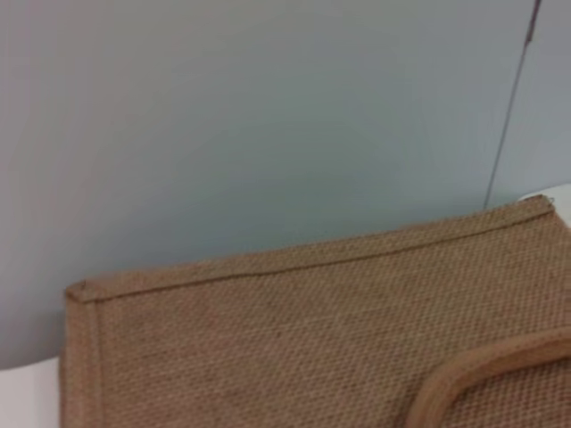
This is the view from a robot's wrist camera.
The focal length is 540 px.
(1) Given pixel (476, 290) and pixel (450, 66), return the one closer to the camera.
1. pixel (450, 66)
2. pixel (476, 290)
Solution: 2
(2) For this image, determine the depth of pixel (268, 227).
1. 75.9 cm
2. 32.2 cm
3. 116.7 cm
4. 49.4 cm
Solution: 2
(3) farther from camera: pixel (196, 304) than pixel (539, 45)?
1. No
2. Yes
Solution: 1
(4) Can you estimate how far pixel (196, 304) is from pixel (268, 227)?
1. 3.9 cm
2. 2.8 cm
3. 5.6 cm
4. 7.9 cm
Solution: 4
